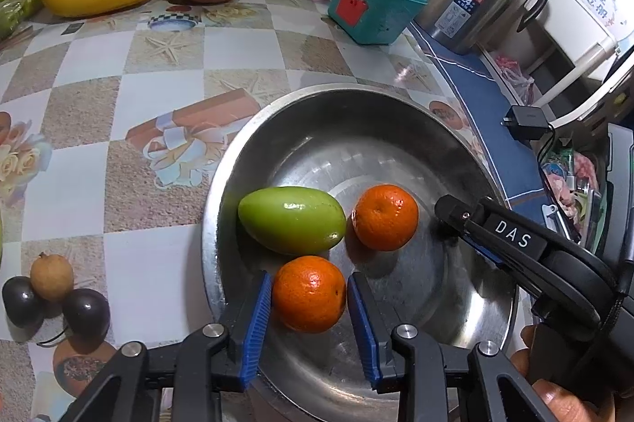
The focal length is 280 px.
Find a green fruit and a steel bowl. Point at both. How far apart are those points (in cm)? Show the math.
Green fruit: at (292, 220), depth ≈ 13.3 cm
Steel bowl: at (230, 213), depth ≈ 13.1 cm
Offset in the image plane ≈ 3.0 cm
Depth offset = 13.3 - 13.1 = 0.2 cm
Straight-line distance = sqrt(offset in the image plane^2 + depth offset^2) = sqrt(3.0^2 + 0.2^2) = 3.0 cm
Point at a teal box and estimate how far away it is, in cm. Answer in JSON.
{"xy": [374, 10], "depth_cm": 22.8}
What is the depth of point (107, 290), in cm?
11.7
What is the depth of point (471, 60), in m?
0.402
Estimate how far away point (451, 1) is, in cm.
30.8
